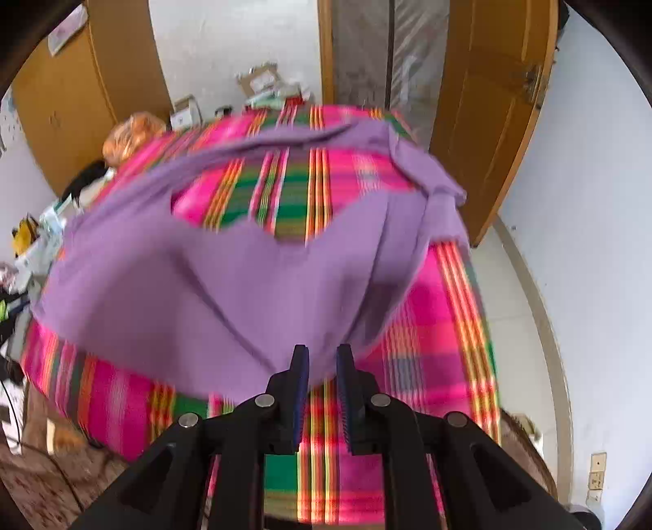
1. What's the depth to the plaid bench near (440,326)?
Roughly 211 mm.
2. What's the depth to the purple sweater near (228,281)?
Roughly 222 mm.
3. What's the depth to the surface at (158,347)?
Roughly 200 mm.
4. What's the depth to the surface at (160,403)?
Roughly 179 mm.
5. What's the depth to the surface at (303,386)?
Roughly 90 mm.
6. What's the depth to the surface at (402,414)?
Roughly 69 mm.
